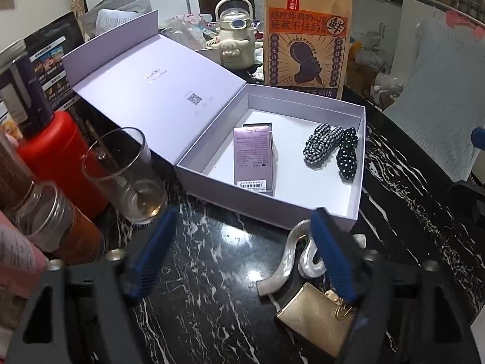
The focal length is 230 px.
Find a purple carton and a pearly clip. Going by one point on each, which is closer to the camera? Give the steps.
Purple carton: at (253, 157), depth ~ 30.3 cm
Pearly clip: at (287, 264), depth ~ 20.2 cm
Comparison: 20.2 < 30.3
Closer: pearly clip
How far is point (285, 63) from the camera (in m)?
0.38
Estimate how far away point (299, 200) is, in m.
0.29
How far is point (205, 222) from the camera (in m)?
0.28
